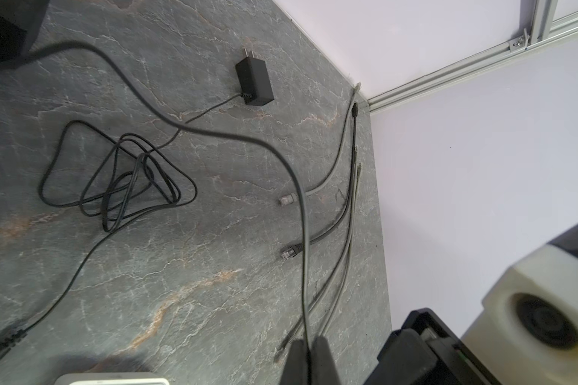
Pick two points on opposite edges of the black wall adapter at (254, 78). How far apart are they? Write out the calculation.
Actual size ≈ 3.8 cm
Endpoints: (240, 82), (268, 75)
Size in the image = √((268 − 240)² + (82 − 75)²) = 29 px
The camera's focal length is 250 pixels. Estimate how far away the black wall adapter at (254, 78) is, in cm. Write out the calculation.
Depth = focal length × actual size ÷ size in the image = 250 × 3.8 ÷ 29 = 32.8 cm
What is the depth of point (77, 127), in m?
0.193
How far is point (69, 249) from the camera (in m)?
0.181
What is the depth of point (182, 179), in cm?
25.6
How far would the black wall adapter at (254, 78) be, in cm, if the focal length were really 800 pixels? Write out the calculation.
Depth = focal length × actual size ÷ size in the image = 800 × 3.8 ÷ 29 = 104.8 cm
